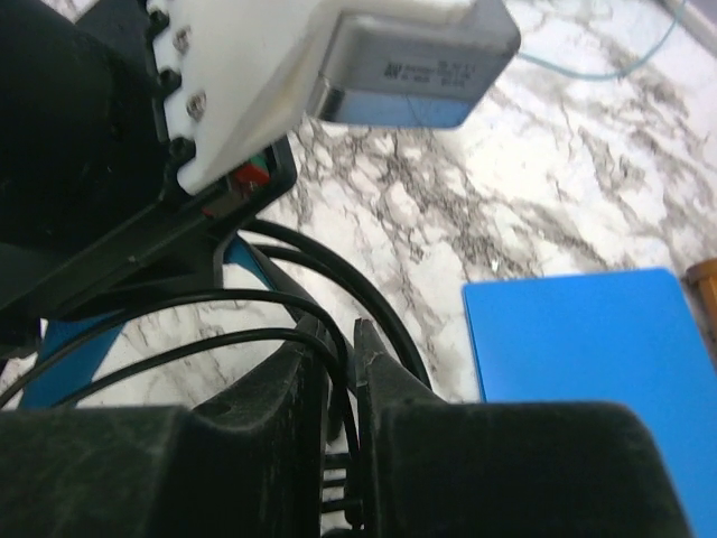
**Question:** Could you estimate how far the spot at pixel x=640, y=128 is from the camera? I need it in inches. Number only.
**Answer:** 14.7

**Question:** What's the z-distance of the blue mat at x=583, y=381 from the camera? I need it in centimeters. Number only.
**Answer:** 29.4

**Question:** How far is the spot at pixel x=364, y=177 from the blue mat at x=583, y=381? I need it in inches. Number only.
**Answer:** 8.5

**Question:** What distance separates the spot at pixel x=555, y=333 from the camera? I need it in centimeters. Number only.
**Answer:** 30.7

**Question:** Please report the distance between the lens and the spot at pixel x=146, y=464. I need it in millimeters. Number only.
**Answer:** 34

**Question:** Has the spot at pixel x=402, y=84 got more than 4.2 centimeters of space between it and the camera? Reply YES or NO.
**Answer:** YES

